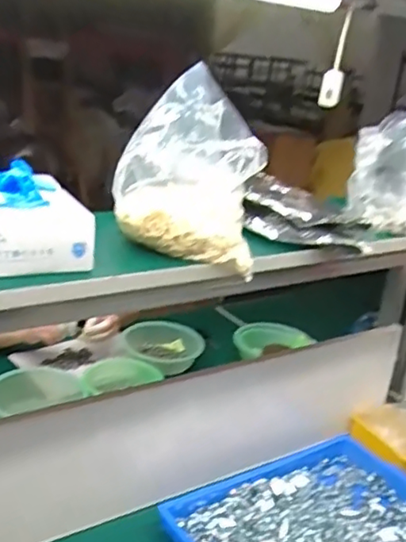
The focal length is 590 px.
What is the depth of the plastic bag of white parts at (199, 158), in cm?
73.7
